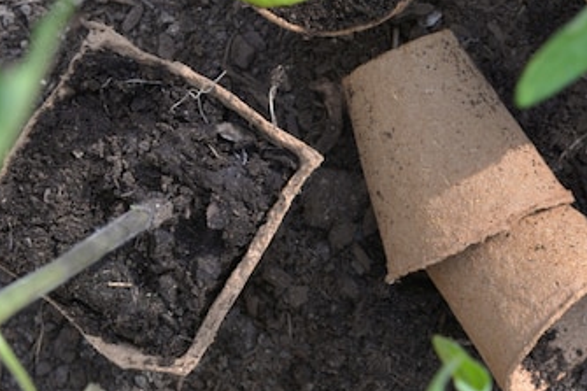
(1) Where along the depth axis is the stack of peat pots at [484, 214], counting from the camera (cm)? A rough figure will do. Leave out the unit.
Solution: 46
(2) How far is the stack of peat pots at [484, 214] away from the pot filled with soil at [123, 167] (cm)? A rough figure will do. Leave out the unit.
Solution: 11
(3) Camera distance of the pot filled with soil at [123, 167] (cm)? A rough figure will do. Leave out the unit.
Solution: 46
(4) how about the point at [300, 72], is it farther than 20 cm from the camera
(Y/N)
Solution: Y
(5) How far off is the point at [300, 72] from the point at [35, 181] (cm)? A rough figure will do. Leave out the unit.
Solution: 9
(6) How much is the distance from the point at [282, 149] to the point at [81, 302] (cm)? A rough figure will do. Leave out the unit.
Solution: 8
(7) Range to the point at [35, 181] (cm)? A rough figure will do. Leave out the unit.
Solution: 46
(8) Find the depth of the point at [282, 149]. [cm] A rough figure will do. Leave out the unit.
Solution: 47
